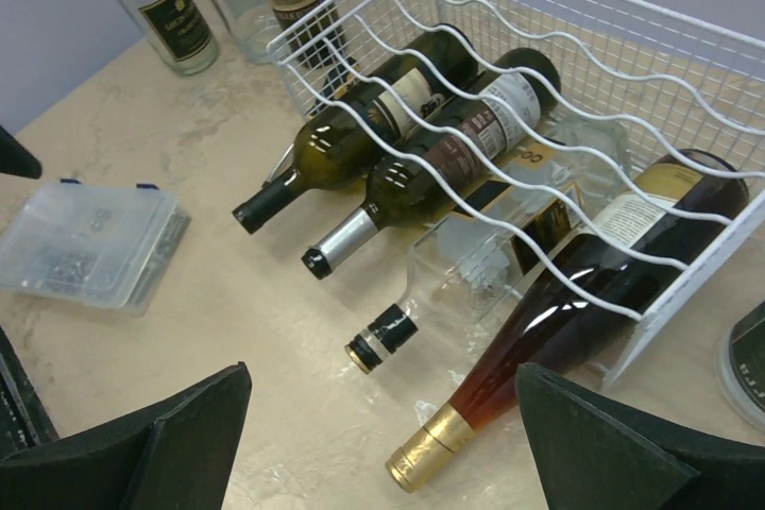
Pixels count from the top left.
(1) If only the left half of the picture were kept, would the wine bottle at (558, 329) be cropped out?
Solution: yes
(2) Would a small leftward shift of the gripper, as seen by the wrist camera, take it away from or toward the wine bottle at (558, 329)?
Solution: away from
